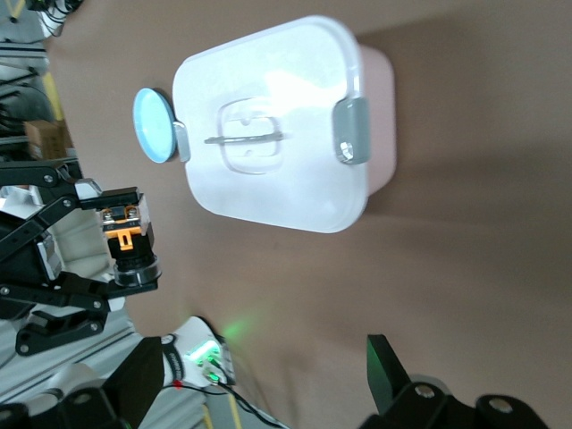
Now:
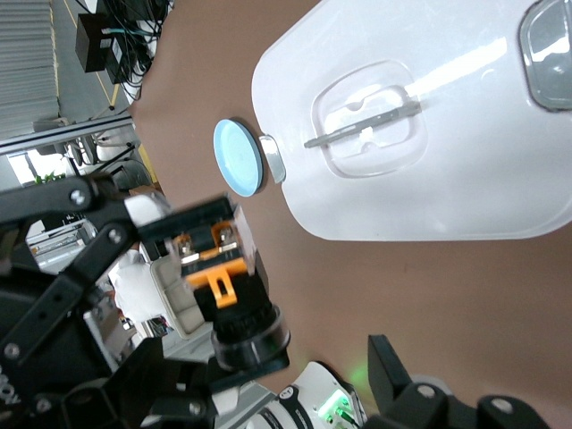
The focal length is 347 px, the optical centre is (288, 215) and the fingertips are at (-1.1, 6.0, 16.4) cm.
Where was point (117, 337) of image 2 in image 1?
[54, 259]
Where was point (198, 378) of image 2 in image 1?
[101, 289]
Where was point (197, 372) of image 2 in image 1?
[101, 286]
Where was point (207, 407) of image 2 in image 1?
[105, 305]
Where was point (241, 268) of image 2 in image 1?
[138, 231]
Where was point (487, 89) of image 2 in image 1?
[316, 139]
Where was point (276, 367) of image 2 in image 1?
[149, 288]
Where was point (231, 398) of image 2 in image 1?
[119, 302]
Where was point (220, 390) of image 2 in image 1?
[114, 297]
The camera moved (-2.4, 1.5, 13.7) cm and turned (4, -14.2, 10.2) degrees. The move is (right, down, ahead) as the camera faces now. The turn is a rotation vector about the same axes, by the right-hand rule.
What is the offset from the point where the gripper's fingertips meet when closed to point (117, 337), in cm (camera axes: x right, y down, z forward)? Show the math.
Match in image 1: (54, 259)
Lens distortion: small
With the camera's turn undone = (54, 259) rotated by (-4, 14.2, -10.2) degrees = (172, 307)
Disparity in x = 172 − 117 = 55 px
Pixels from centre = 172 − 288 = -116 px
Depth = (focal length × move right − pixels from centre × move ahead) / disparity = (347 × (-2.4) − (-116) × 13.7) / 55 = (-832.8 − (-1589.2)) / 55 = 756.4 / 55 = 13.8 cm
Right of the camera = (x − centre x) × depth / focal length = (117 − 288) × 13.8 / 347 = -6.8 cm
Down from the camera = (y − centre y) × depth / focal length = (337 − 215) × 13.8 / 347 = 4.9 cm
From the fingertips = (right, down, depth) − fingertips = (-6.8, 4.9, 13.8) − (-1.1, 6.0, 16.4) = (-5.7, -1.1, -2.6) cm
Would closing now pinch that exact spot? no
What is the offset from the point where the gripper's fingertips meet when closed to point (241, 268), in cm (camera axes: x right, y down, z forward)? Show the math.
Match in image 1: (138, 231)
Lens distortion: small
With the camera's turn undone = (138, 231) rotated by (-4, 14.2, -10.2) degrees = (238, 271)
Disparity in x = 238 − 241 = -3 px, too small to triangulate
Depth ≈ 13.2 cm
Right of the camera = (x − centre x) × depth / focal length = (241 − 288) × 13.2 / 347 = -1.8 cm
Down from the camera = (y − centre y) × depth / focal length = (268 − 215) × 13.2 / 347 = 2.0 cm
From the fingertips = (right, down, depth) − fingertips = (-1.8, 2.0, 13.2) − (-1.1, 6.0, 16.4) = (-0.7, -4.0, -3.2) cm
Would closing now pinch that exact spot? no
